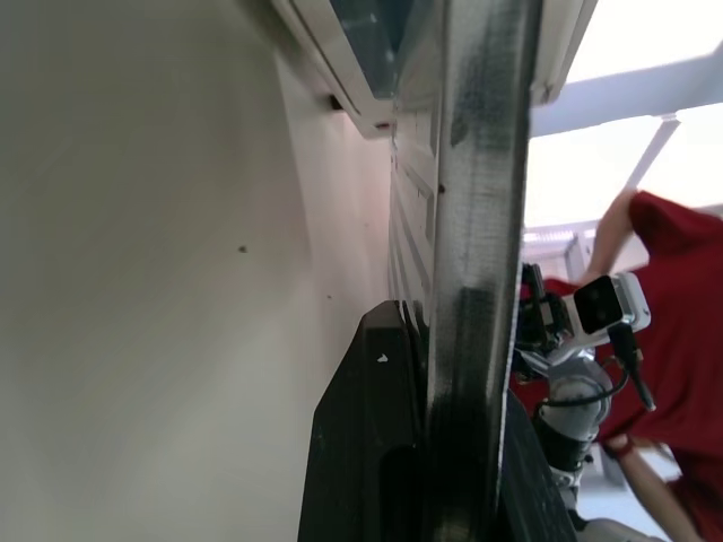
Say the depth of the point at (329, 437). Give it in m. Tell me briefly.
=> Roughly 0.063 meters.
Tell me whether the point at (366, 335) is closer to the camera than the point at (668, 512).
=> Yes.
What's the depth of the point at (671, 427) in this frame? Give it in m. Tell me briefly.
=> It's roughly 0.872 meters from the lens.
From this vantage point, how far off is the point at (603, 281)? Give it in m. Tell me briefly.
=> The depth is 0.403 meters.
